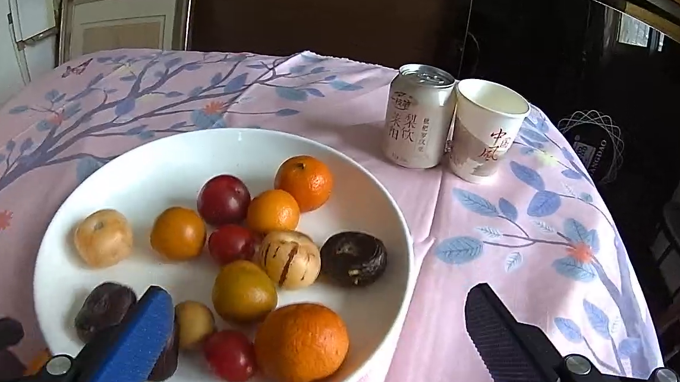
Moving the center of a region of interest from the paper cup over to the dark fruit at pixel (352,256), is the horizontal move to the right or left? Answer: Left.
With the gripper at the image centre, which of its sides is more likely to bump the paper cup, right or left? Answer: Right.
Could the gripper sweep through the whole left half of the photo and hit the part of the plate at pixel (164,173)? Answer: Yes.
